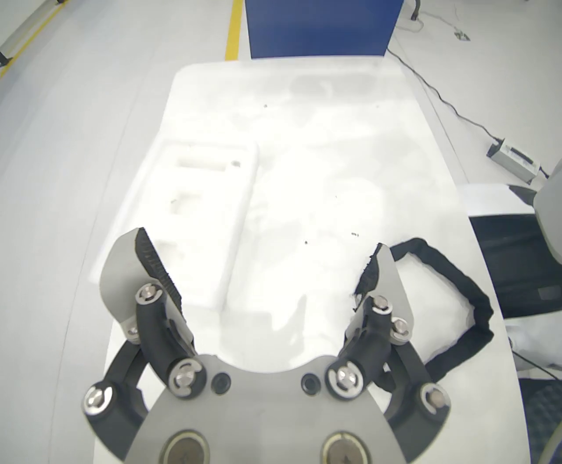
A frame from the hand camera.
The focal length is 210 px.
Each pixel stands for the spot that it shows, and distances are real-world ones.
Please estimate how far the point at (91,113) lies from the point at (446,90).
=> Straight-line distance, the point at (91,113) to the point at (446,90): 249.4 centimeters.
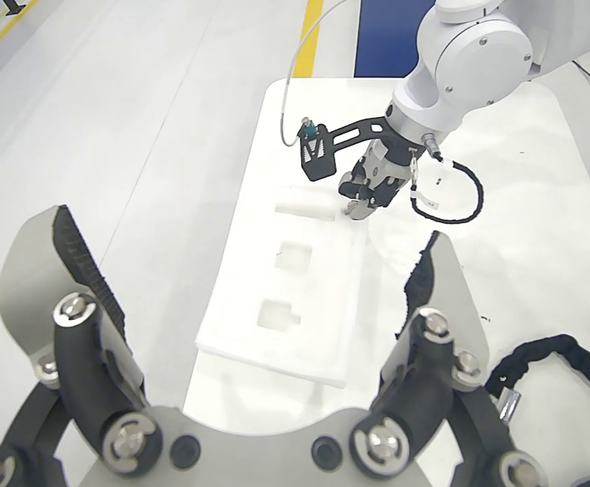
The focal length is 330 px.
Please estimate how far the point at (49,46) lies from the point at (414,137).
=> Straight-line distance, the point at (49,46) to the point at (414,137): 278.2 centimeters.
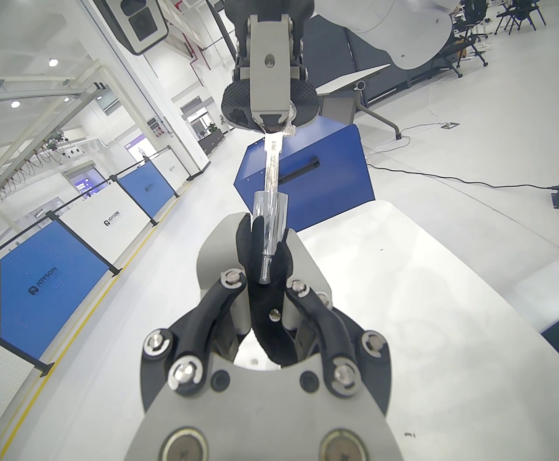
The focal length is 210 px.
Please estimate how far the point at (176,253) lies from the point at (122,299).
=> Straight-line distance, the point at (176,253) to the point at (122,299): 78.8 centimeters.
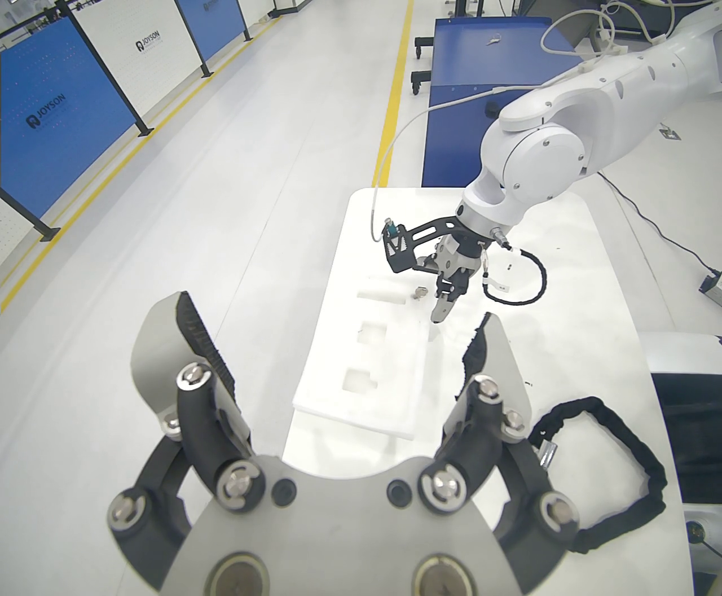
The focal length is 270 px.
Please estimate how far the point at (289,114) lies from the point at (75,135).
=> Straight-line distance, the point at (289,114) to the point at (75,135): 185.2 centimeters.
